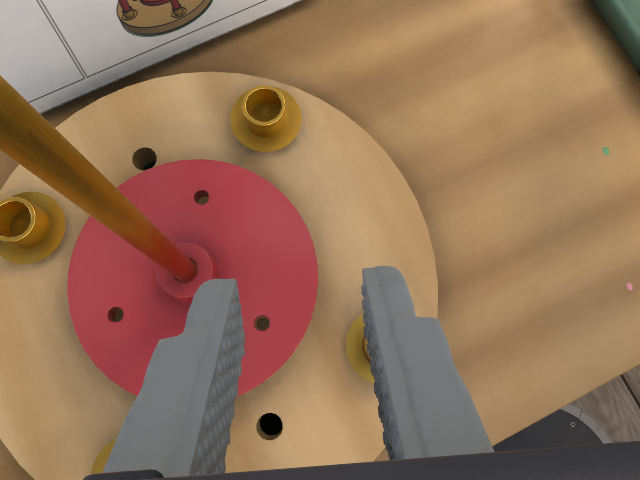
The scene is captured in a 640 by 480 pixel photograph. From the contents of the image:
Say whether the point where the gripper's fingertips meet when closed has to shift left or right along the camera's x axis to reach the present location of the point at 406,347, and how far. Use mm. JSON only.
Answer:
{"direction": "right", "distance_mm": 22}

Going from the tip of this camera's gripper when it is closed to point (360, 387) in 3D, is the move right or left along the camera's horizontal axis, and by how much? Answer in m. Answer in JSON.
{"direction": "right", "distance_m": 0.022}

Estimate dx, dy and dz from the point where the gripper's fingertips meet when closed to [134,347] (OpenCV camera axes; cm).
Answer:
(-6.5, 2.2, 6.0)

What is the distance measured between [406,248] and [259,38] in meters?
0.136

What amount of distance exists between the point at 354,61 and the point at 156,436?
0.798ft

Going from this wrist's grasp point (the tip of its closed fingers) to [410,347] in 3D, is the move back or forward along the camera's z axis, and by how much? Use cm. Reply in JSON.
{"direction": "back", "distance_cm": 4.3}

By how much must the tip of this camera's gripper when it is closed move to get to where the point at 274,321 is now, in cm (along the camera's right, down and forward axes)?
(-1.2, 1.3, 6.3)

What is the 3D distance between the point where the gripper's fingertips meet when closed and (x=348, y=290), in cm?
9.3

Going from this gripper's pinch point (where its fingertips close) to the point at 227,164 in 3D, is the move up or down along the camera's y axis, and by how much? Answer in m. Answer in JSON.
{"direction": "up", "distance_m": 0.048}

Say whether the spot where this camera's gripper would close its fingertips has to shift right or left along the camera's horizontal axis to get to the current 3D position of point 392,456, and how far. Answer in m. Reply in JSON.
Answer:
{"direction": "right", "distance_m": 0.018}

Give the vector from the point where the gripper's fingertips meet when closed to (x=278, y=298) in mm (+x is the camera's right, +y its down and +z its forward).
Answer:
(-11, 5, 65)

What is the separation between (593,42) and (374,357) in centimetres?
25.7

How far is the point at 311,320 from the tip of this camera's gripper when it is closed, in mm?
90

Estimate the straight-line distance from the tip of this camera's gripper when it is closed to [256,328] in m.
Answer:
0.068

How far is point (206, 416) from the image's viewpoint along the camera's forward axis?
108 millimetres

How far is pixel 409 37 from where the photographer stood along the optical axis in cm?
30.8

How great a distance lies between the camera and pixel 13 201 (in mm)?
243

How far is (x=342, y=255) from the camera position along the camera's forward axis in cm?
25.8

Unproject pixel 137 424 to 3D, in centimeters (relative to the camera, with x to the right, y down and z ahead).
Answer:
(-3.2, 3.2, 10.4)

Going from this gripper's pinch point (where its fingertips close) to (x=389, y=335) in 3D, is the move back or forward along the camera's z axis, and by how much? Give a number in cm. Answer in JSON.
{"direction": "back", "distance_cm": 3.7}
